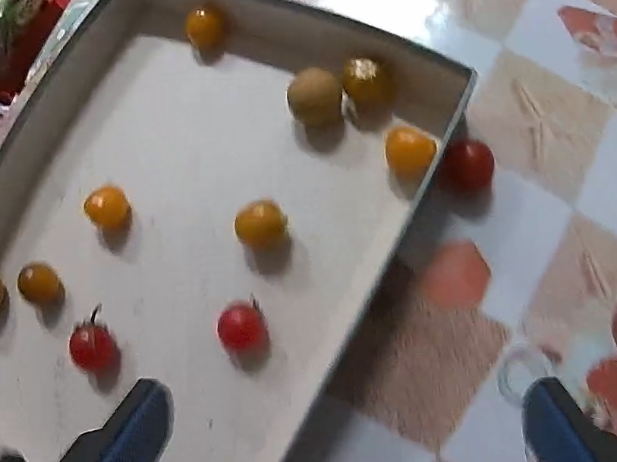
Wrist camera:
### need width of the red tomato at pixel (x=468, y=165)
Approximately 0.023 m.

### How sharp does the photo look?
Rather soft and slightly blurry

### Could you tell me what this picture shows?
Small round fruits, including red and orange ones that look like cherry tomatoes, are scattered in a shallow pale box on a patterned surface, with dark gripper tips at the bottom edge.

